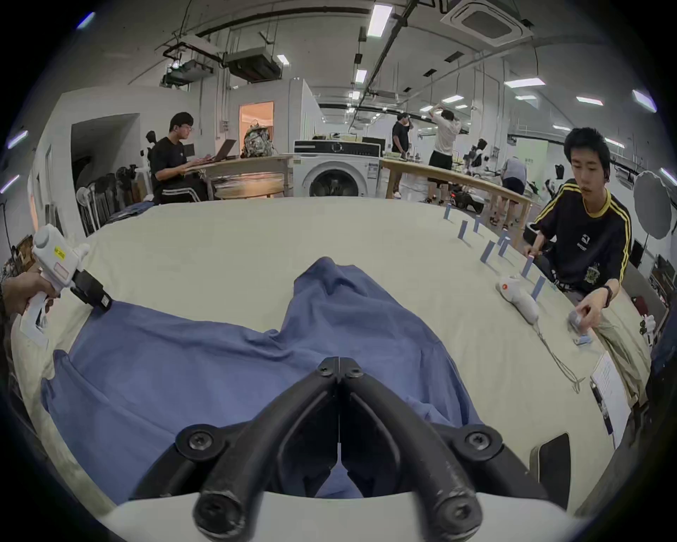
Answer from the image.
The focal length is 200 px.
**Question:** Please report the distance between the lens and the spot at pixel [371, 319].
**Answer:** Approximately 27.4 cm.

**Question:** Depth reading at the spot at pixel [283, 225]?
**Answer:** Around 56.3 cm.

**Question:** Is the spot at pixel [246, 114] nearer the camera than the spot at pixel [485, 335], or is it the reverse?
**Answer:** Closer: the spot at pixel [485, 335]

